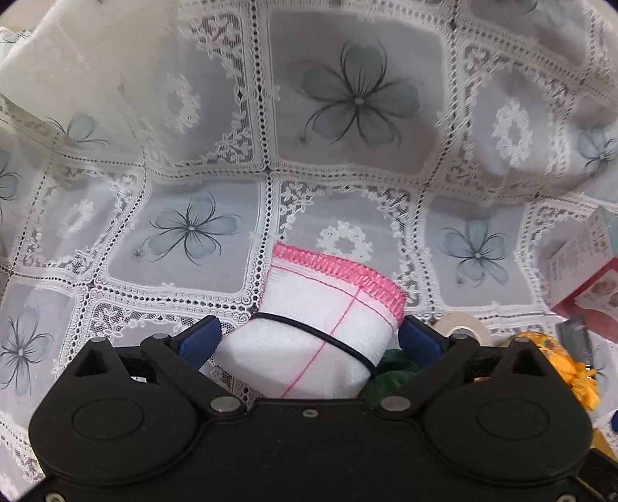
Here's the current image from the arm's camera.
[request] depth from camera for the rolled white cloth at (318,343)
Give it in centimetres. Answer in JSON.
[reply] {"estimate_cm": 10.6}
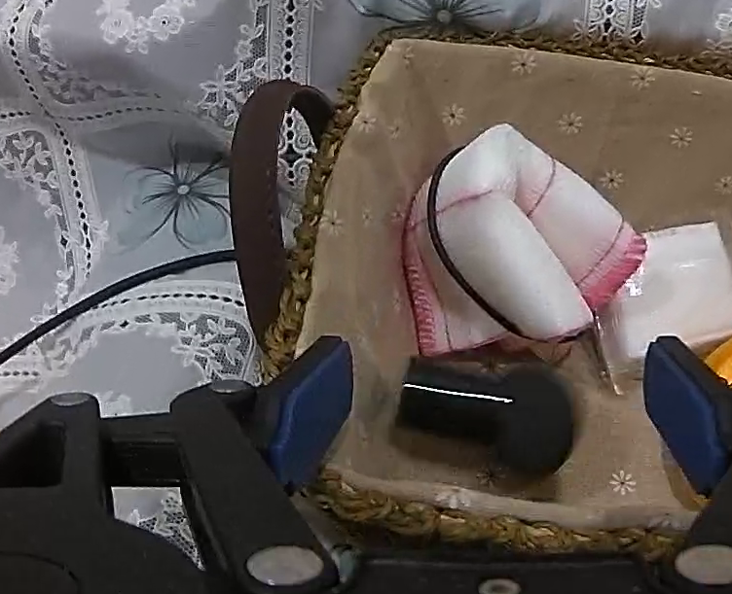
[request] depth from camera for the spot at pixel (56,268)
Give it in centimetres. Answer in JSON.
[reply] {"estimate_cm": 33.6}
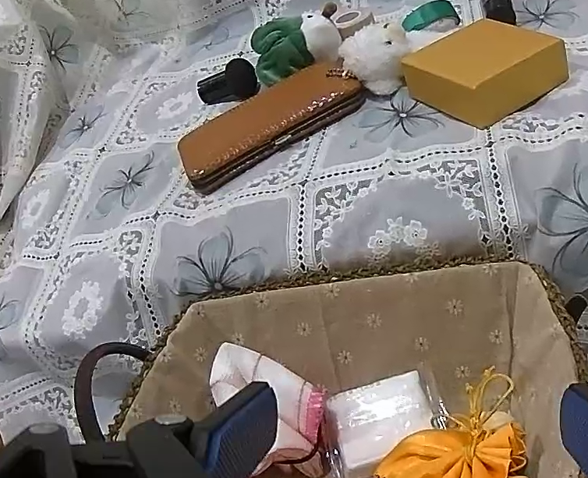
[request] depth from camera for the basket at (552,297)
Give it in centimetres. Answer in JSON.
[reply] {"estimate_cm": 27.6}
